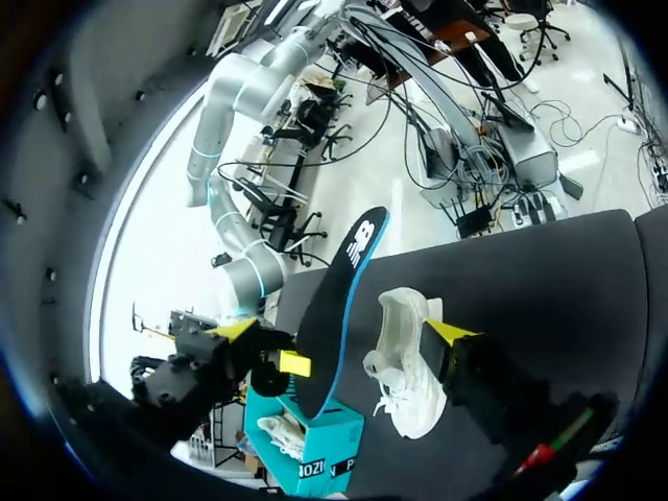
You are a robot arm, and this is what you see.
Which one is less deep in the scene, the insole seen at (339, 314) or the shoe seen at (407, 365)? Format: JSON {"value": "insole"}
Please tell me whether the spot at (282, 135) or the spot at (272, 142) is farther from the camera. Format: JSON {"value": "spot at (272, 142)"}
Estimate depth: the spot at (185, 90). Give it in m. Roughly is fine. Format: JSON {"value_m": 2.5}
